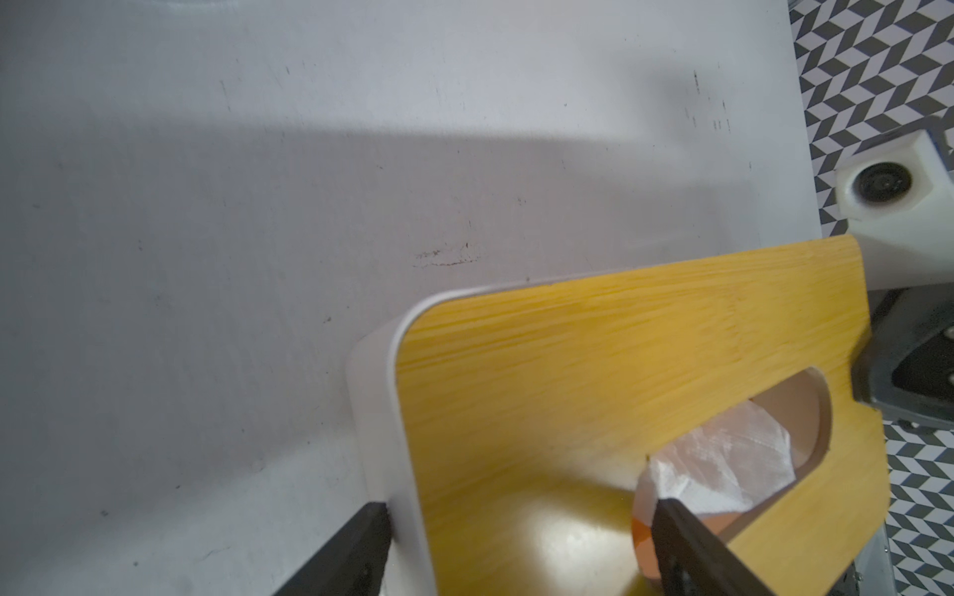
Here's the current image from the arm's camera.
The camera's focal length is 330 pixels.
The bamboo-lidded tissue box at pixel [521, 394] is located 41 mm from the end effector's fingertips.
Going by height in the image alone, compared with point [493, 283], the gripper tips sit lower.
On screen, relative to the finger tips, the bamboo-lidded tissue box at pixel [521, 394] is higher.
